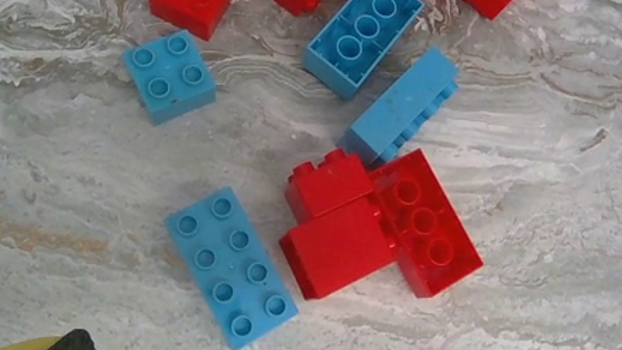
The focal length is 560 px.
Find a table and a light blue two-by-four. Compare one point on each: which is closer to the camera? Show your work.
Table: pixel (604, 288), depth: about 30.1 cm
Light blue two-by-four: pixel (234, 266), depth: about 23.6 cm
Depths: 23.6 < 30.1
Answer: light blue two-by-four
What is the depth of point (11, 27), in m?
0.257
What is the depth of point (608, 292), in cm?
30.1
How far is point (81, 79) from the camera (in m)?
0.259
